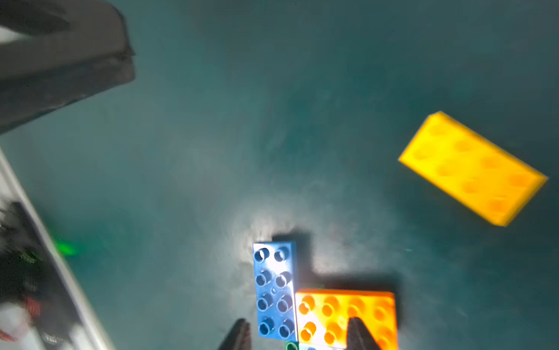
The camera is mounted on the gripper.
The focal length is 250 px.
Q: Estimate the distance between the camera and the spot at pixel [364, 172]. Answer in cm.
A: 18 cm
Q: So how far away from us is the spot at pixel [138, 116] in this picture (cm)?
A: 28 cm
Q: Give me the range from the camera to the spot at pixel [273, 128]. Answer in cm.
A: 21 cm
